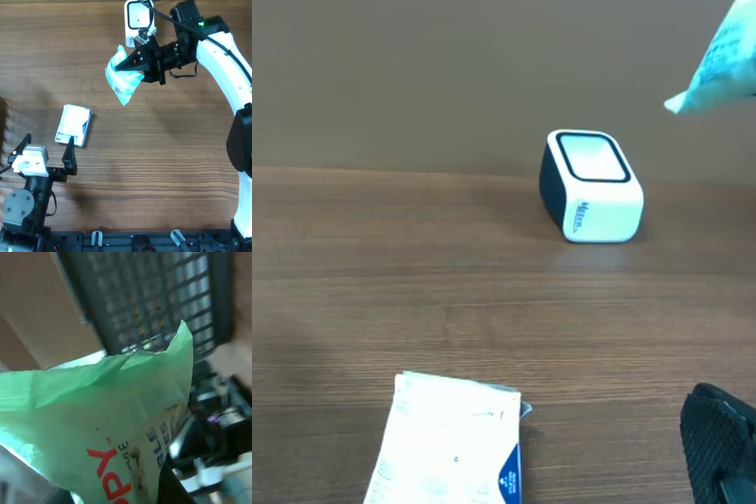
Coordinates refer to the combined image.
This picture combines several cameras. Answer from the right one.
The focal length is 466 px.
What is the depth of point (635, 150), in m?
0.644
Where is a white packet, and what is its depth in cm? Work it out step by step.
Location: (454, 440)
Endpoints: (384, 437), (520, 450)
Size in the image = √((520 − 384)² + (450 − 437)²) = 137 px
True size ≈ 7.5 cm
Distance from the camera = focal length × true size ÷ size in the image = 466 × 7.5 ÷ 137 = 25.5 cm
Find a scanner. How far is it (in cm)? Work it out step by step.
Location: (592, 186)
Endpoints: (539, 186), (641, 186)
Size in the image = 641 − 539 = 102 px
True size ≈ 11.3 cm
Distance from the camera = focal length × true size ÷ size in the image = 466 × 11.3 ÷ 102 = 51.6 cm
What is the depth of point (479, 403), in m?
0.275
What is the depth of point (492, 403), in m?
0.275
